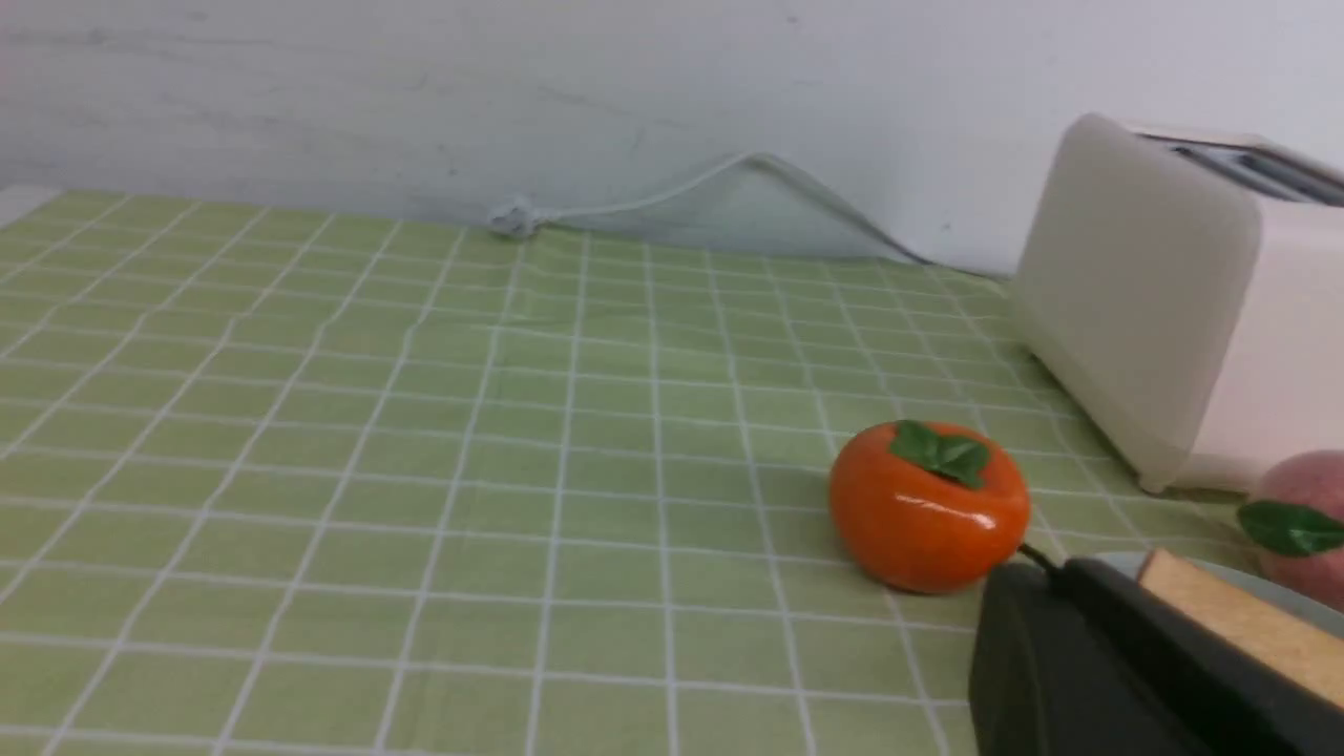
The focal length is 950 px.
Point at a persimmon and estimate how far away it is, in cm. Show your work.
Pixel: (930, 500)
Opposite edges: (830, 506), (1029, 506)
Span in the image = 1029 - 830 = 199 px
Physical span: about 7.6 cm
Depth = focal length * physical span / span in the image = 950 * 7.6 / 199 = 36.3 cm
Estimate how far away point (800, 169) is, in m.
0.730
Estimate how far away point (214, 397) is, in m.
0.447
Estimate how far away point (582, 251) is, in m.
0.693
